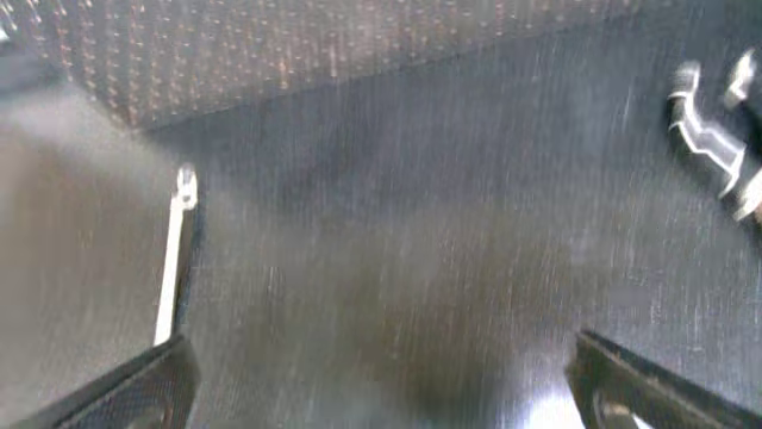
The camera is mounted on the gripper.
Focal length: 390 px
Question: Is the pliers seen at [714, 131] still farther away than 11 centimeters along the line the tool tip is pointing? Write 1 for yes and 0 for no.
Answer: 1

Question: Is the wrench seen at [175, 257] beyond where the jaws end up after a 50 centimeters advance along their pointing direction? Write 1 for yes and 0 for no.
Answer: 0

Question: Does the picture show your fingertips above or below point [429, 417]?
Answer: The fingertips appear above point [429, 417] in the picture.

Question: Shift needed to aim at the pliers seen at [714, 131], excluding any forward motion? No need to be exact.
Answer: Right by 24 centimeters and up by 1 centimeter.

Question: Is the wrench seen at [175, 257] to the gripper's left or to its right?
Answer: Left.

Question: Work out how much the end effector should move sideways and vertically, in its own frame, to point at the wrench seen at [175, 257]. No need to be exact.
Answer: It's 18 centimeters left and 11 centimeters down.

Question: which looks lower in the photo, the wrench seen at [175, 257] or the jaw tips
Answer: In the photo, the jaw tips appear lower than the wrench seen at [175, 257].

